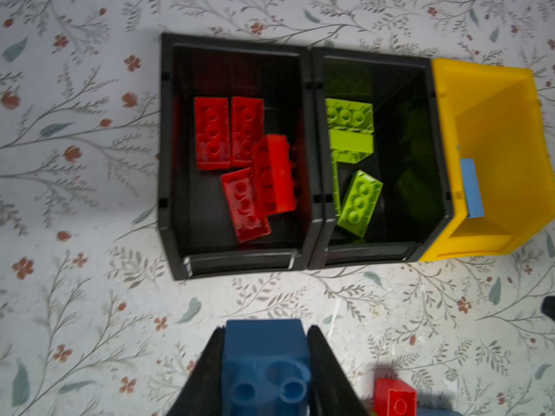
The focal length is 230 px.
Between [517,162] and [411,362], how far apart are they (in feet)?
0.736

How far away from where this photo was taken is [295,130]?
8.35 inches

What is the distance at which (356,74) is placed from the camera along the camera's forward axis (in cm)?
22.3

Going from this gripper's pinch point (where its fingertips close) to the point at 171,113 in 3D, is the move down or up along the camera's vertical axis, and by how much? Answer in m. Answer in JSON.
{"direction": "up", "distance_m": 0.114}

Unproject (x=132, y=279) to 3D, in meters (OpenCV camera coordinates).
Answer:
(-0.138, 0.064, 0.214)

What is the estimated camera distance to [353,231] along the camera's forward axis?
253mm

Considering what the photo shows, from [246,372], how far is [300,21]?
0.346 metres

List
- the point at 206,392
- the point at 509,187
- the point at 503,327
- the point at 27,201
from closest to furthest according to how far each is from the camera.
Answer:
1. the point at 206,392
2. the point at 27,201
3. the point at 509,187
4. the point at 503,327

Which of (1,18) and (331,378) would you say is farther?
(1,18)

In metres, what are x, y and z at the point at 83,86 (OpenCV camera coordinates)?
(-0.198, -0.115, 0.225)

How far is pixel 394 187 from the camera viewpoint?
0.265m

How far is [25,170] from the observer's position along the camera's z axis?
0.204 m

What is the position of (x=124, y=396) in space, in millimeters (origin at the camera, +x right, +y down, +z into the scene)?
(-137, 157, 201)

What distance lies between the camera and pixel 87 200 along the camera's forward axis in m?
0.213

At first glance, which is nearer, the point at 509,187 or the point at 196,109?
the point at 196,109

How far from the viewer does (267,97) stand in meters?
0.241

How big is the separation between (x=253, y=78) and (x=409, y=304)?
0.282m

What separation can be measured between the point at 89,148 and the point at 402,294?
0.364 m

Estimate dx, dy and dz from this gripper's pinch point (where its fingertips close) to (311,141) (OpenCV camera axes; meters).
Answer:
(0.032, -0.099, 0.092)

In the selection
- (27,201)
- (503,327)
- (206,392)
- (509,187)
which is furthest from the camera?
(503,327)

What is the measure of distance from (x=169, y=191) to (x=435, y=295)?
0.308m

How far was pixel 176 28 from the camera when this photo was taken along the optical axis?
25.5cm

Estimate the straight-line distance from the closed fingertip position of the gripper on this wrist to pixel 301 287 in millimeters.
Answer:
161

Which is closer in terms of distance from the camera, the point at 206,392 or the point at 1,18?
the point at 206,392

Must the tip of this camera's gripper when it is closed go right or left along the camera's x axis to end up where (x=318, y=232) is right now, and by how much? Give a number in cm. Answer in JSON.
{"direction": "right", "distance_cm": 3.8}

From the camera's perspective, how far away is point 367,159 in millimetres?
284

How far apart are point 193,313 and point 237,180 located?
0.422 ft
